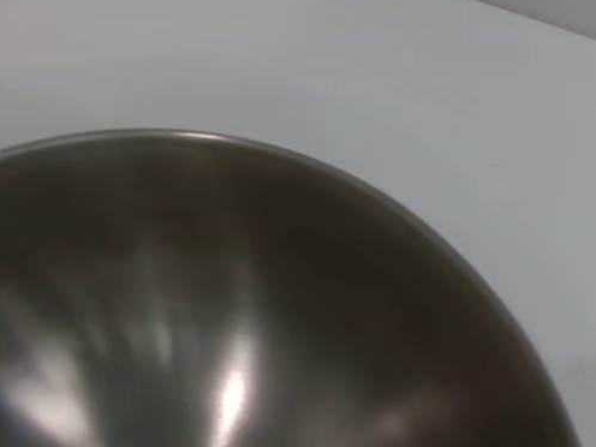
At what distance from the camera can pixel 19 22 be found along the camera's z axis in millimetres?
321

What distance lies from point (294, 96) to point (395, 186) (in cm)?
6.0

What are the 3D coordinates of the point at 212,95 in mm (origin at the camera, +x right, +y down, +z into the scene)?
(-36, -54, 306)

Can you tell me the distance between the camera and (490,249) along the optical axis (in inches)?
10.89

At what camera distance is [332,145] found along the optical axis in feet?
0.973

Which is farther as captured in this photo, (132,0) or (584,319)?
(132,0)

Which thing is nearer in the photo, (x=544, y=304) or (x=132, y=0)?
(x=544, y=304)

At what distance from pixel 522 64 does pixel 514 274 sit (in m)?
0.108

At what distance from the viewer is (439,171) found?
0.963ft

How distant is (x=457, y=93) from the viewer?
12.41 inches

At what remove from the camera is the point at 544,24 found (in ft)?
1.111

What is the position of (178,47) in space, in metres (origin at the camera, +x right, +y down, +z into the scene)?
(-0.052, -0.076, 0.318)

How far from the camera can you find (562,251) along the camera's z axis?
10.95 inches

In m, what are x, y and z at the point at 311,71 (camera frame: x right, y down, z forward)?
(0.006, -0.066, 0.316)

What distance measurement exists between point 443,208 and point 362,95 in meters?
0.063

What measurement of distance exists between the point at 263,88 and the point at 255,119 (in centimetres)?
1.7

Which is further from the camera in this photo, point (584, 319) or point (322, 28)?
point (322, 28)

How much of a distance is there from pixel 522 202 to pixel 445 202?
0.031 metres

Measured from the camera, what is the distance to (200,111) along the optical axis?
0.989ft

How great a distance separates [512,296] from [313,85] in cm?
12.1

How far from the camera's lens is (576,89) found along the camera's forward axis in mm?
320
